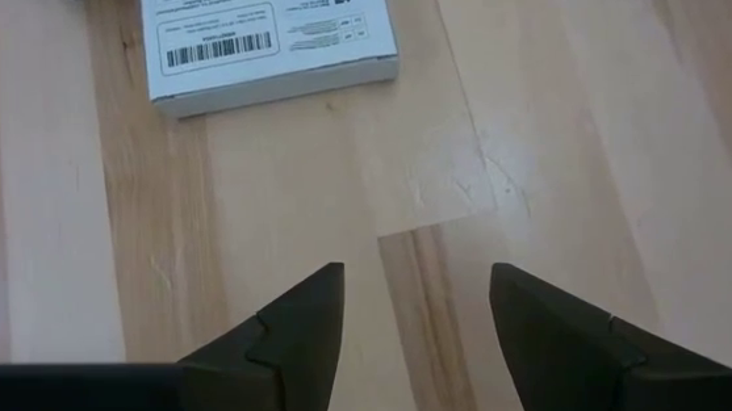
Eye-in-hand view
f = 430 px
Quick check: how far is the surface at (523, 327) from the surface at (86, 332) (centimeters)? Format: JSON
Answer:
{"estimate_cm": 14.2}
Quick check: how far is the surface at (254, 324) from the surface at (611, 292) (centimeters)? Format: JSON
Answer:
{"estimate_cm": 12.6}
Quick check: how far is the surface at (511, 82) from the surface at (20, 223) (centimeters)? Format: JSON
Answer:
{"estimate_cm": 18.5}
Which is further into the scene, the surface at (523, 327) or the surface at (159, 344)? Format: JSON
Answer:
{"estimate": "surface at (159, 344)"}
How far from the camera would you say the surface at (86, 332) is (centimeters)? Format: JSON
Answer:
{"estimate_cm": 14.6}
